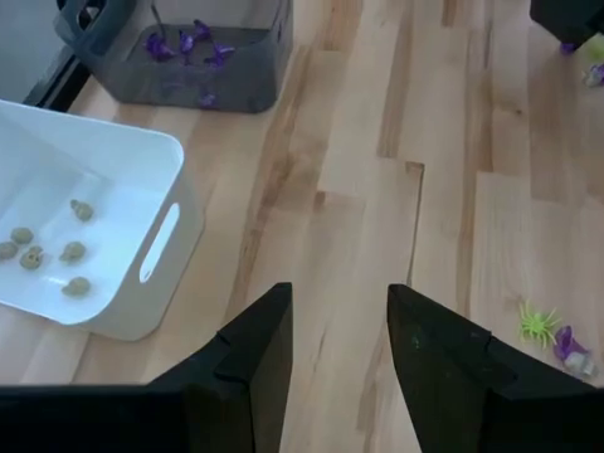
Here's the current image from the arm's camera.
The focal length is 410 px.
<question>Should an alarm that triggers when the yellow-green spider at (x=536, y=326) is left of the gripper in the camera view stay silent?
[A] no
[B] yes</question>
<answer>B</answer>
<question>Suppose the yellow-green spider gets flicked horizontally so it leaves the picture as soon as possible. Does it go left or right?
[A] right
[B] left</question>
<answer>A</answer>
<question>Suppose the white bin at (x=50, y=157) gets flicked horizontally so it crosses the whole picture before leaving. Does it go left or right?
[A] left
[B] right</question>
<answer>B</answer>
